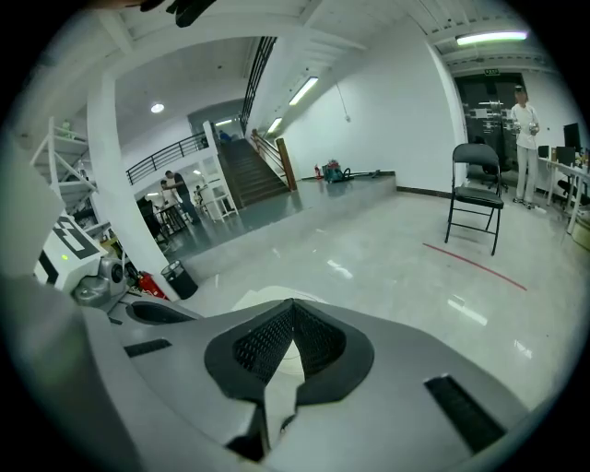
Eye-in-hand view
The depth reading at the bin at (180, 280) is 101 centimetres.
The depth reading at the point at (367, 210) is 178 centimetres.
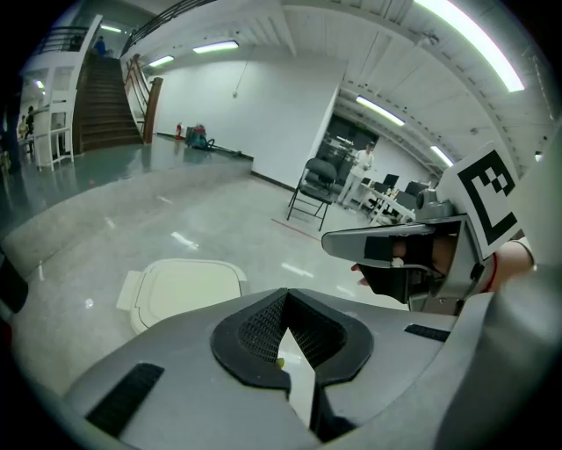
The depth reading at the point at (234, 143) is 259 centimetres.
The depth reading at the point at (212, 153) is 216 centimetres.
